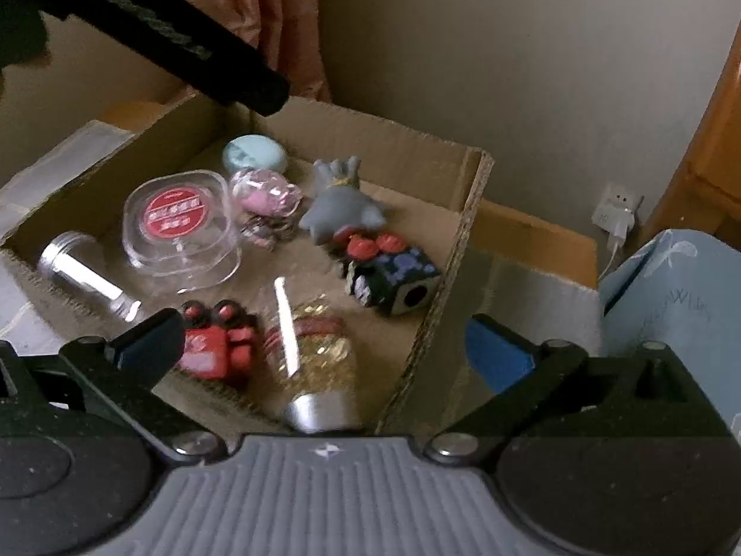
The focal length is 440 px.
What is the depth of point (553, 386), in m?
0.069
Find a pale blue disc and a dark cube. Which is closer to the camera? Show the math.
Pale blue disc: pixel (254, 155), depth ≈ 35.6 cm
Dark cube: pixel (392, 278), depth ≈ 25.5 cm
Comparison: 25.5 < 35.6
Answer: dark cube
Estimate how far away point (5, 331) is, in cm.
25.7
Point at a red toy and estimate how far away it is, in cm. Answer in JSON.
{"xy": [218, 340], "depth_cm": 22.8}
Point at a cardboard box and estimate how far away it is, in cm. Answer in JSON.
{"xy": [466, 216], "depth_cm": 26.4}
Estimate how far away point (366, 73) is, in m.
0.932
